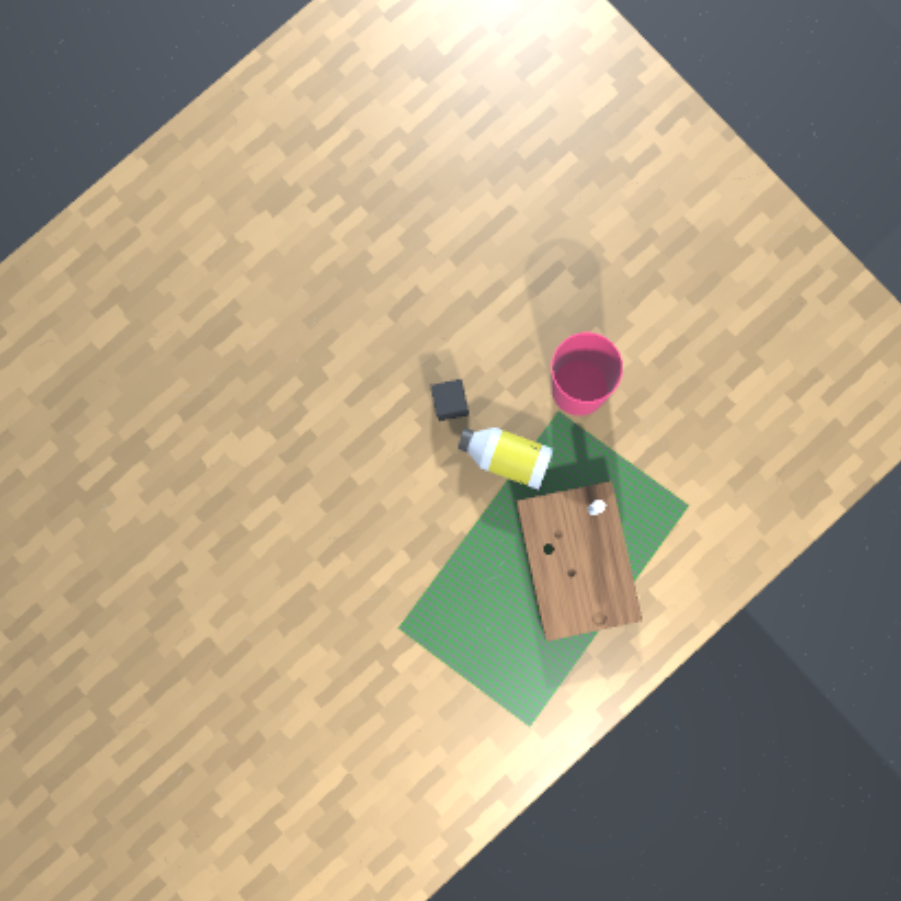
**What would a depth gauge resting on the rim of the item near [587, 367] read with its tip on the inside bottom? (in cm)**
10.8 cm

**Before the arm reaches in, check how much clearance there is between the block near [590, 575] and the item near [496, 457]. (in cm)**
0.9 cm

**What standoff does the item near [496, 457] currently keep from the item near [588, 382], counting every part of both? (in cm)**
5.6 cm

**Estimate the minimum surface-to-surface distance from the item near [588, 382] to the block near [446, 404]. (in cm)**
11.3 cm

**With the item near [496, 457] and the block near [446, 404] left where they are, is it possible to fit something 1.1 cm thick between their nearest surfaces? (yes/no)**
yes

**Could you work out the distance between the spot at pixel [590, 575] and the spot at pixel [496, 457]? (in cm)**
19.4 cm

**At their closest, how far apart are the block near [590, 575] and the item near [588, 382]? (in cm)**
9.6 cm

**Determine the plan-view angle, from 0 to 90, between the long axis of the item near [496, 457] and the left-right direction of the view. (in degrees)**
21 deg

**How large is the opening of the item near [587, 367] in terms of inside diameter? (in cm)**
8.3 cm

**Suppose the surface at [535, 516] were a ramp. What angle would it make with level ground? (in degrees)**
0 deg

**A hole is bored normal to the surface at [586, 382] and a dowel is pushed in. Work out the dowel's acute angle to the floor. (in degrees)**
90 deg

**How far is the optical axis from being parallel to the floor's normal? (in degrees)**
9 deg

